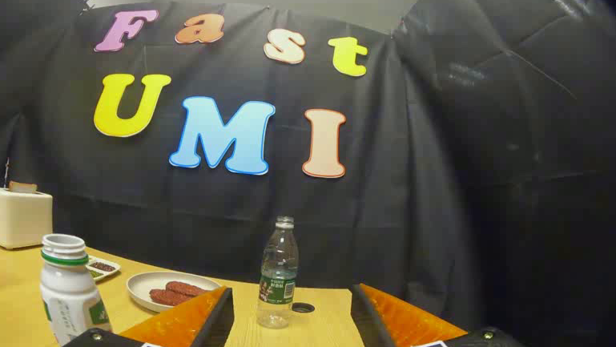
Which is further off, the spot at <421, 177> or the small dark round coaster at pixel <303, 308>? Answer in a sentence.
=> Between the spot at <421, 177> and the small dark round coaster at pixel <303, 308>, the more distant from the lens is the spot at <421, 177>.
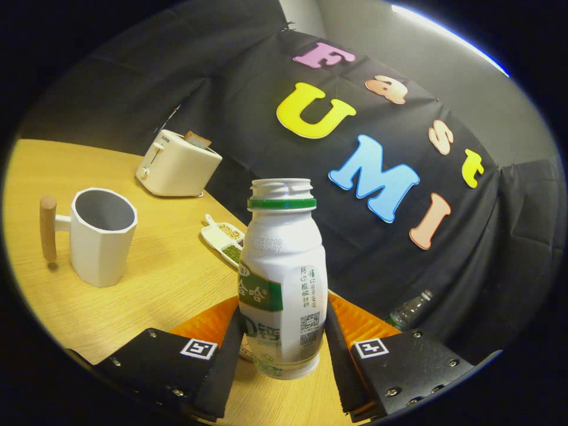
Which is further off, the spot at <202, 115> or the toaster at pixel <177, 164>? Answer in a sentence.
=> Between the spot at <202, 115> and the toaster at pixel <177, 164>, the more distant from the lens is the spot at <202, 115>.
